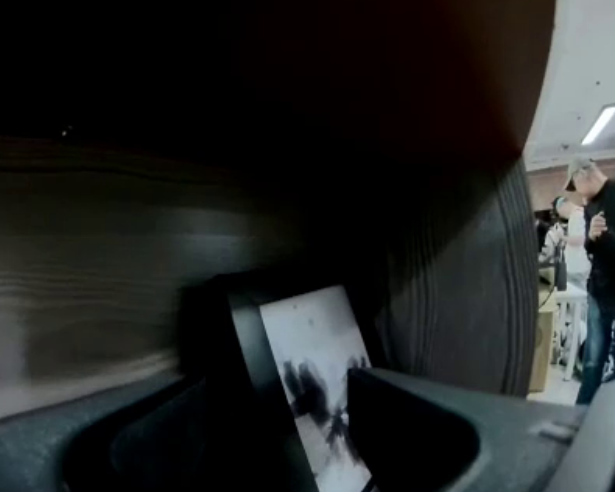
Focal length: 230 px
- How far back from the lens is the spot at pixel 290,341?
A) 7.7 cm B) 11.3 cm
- B)
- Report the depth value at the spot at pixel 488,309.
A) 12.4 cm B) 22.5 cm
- A)
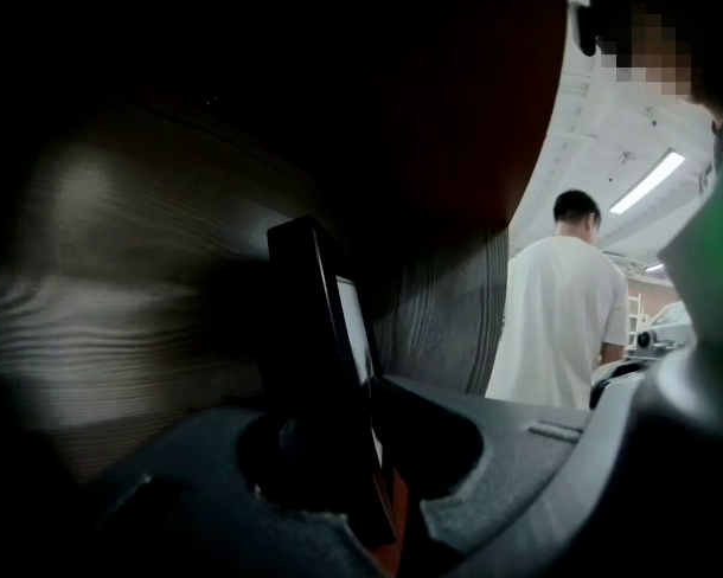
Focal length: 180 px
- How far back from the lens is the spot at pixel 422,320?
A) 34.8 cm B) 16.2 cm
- B)
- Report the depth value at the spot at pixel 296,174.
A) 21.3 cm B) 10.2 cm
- B)
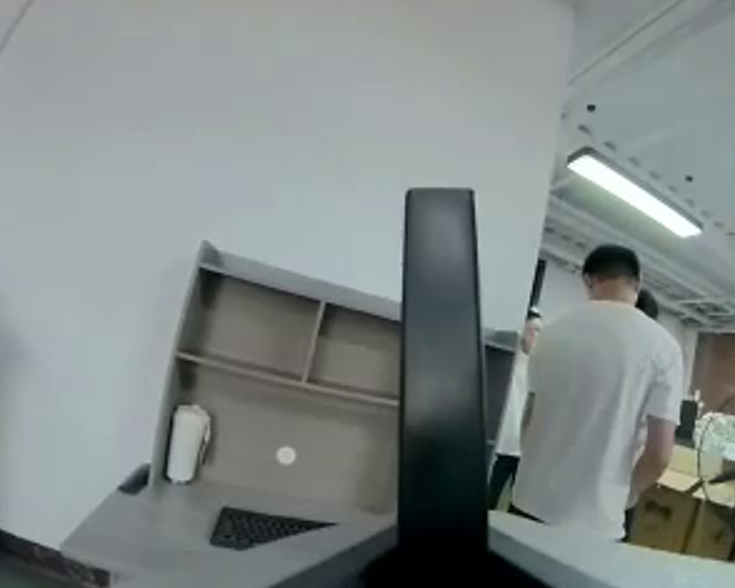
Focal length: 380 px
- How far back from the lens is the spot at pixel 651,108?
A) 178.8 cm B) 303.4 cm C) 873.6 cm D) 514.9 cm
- A)
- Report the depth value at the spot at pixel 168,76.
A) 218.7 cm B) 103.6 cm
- B)
